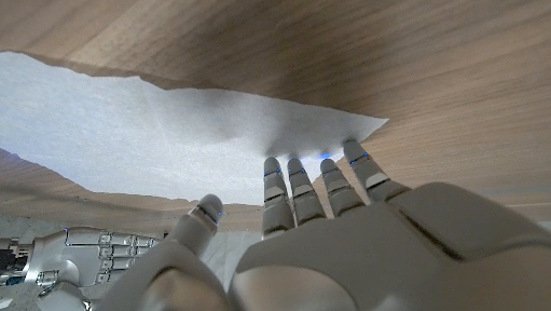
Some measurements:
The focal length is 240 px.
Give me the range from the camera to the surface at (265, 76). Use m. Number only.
0.115
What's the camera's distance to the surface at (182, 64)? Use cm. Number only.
11.0
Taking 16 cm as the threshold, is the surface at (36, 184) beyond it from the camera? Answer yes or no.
yes
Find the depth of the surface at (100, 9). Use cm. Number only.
8.7
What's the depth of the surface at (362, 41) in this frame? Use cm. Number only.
9.9
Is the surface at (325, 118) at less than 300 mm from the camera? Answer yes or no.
yes
